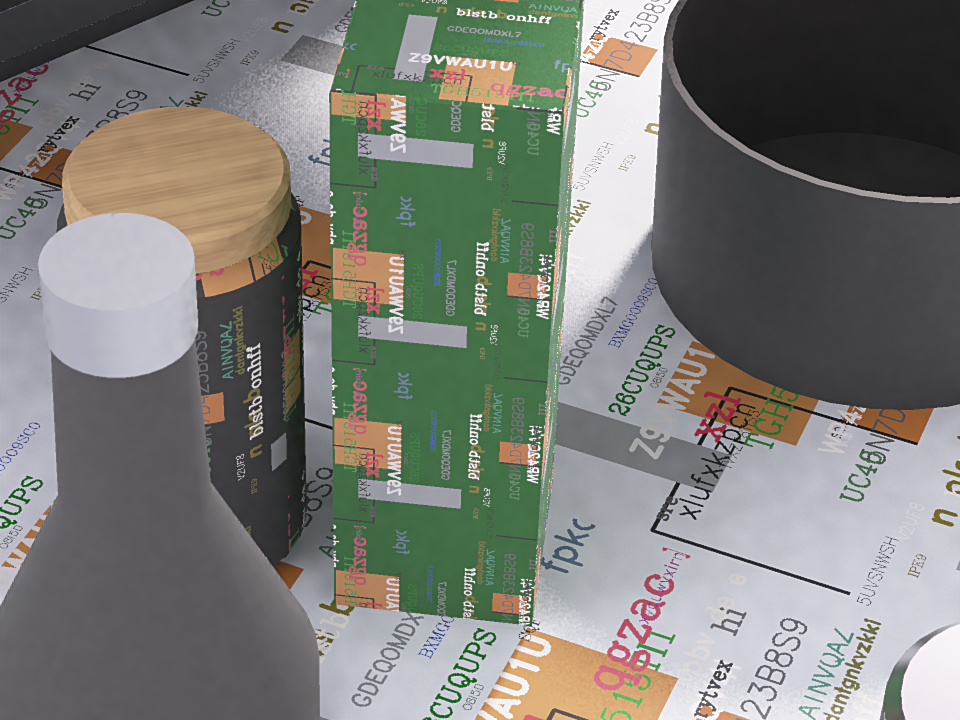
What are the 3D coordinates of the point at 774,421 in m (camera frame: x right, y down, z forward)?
(0.104, 0.022, 0.924)

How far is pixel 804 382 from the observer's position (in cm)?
93.0

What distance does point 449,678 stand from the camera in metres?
0.828

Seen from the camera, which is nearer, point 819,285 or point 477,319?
point 477,319

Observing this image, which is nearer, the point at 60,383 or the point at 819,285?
the point at 60,383

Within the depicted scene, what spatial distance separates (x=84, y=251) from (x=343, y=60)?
0.232m

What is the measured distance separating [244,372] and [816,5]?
0.328m

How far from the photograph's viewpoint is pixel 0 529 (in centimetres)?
87.2

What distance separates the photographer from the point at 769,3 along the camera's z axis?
0.999 metres

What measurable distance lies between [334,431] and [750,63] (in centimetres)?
29.5

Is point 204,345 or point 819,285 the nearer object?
point 204,345

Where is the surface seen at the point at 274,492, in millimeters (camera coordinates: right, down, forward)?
(-66, 42, 834)

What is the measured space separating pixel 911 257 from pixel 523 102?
0.218m

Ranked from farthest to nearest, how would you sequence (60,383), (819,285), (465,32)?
(819,285) → (465,32) → (60,383)

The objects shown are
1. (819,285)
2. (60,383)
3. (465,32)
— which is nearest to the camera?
(60,383)

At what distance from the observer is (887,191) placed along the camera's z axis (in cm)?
102.1

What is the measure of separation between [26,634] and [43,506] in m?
0.332

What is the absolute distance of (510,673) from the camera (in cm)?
83.0

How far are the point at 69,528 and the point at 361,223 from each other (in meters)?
0.225

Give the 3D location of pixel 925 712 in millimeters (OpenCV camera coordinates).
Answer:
(116, 91, 677)

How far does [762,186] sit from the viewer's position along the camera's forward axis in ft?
2.909

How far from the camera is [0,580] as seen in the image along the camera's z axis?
854 millimetres

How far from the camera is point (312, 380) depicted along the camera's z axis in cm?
93.3
